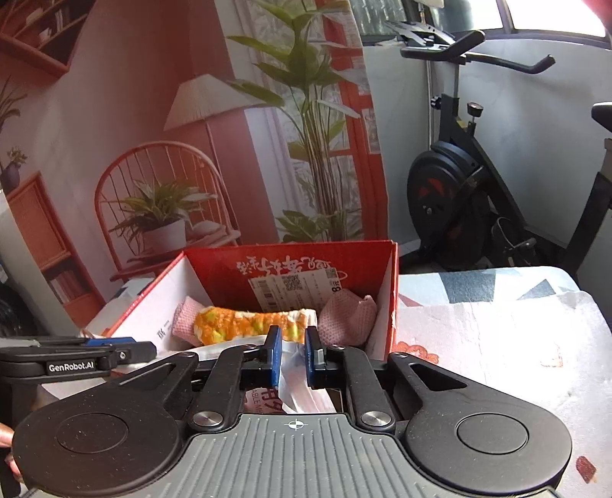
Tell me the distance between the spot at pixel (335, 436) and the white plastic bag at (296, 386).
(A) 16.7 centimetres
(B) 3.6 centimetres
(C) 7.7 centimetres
C
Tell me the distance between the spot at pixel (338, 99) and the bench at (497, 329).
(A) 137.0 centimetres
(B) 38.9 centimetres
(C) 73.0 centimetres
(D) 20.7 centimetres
C
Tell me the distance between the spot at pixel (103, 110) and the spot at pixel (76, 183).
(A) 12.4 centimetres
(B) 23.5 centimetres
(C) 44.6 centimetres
B
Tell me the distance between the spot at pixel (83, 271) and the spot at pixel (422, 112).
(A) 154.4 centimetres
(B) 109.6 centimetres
A
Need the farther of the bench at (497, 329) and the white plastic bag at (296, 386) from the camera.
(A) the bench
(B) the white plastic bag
A
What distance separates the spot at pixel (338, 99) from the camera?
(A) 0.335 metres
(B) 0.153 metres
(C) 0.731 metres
C
